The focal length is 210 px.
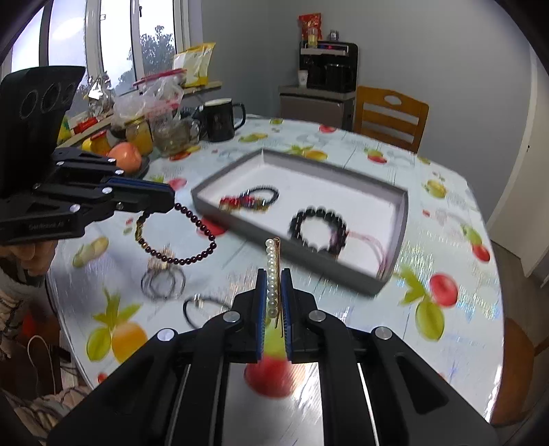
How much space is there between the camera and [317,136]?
22.12 inches

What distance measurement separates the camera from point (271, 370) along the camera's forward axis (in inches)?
6.09

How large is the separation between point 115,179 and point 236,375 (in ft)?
0.614

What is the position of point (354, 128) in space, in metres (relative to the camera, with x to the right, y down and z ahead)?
(0.476, -0.553, 1.054)

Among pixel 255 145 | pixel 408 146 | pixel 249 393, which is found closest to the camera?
pixel 249 393

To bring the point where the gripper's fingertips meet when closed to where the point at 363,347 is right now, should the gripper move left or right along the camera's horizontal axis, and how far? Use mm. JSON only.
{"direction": "right", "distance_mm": 34}

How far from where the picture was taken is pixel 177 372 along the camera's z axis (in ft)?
0.186

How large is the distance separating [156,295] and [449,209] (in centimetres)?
51.4

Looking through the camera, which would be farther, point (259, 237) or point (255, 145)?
point (255, 145)

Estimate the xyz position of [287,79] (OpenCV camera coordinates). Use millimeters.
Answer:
(114, -1086, 1309)

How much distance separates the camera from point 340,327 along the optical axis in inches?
2.81

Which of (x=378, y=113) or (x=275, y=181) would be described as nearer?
(x=275, y=181)

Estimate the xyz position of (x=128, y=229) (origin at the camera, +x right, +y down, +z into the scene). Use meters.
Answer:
(-0.241, 0.007, 0.297)

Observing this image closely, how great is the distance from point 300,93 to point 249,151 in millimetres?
816

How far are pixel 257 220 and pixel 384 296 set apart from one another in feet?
0.641

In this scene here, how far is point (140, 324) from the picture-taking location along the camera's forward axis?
18.2 centimetres

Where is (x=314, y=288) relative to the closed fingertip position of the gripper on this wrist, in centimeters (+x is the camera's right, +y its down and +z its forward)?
(4.5, 3.2, 9.0)

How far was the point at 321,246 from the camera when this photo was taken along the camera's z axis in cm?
26.0

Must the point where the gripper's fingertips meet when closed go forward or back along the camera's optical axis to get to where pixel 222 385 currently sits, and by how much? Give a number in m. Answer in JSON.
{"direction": "back", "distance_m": 0.080}

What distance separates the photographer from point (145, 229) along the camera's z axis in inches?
11.66

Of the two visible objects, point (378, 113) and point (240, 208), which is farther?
point (378, 113)

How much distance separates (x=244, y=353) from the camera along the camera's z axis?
66 mm

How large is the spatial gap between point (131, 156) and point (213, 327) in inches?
18.26

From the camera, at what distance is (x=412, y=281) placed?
212 mm

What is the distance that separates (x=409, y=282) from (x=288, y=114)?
46.06 inches

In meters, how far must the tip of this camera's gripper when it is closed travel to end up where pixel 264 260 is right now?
0.122

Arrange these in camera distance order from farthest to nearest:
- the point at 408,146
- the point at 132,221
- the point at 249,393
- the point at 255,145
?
the point at 408,146 → the point at 255,145 → the point at 132,221 → the point at 249,393
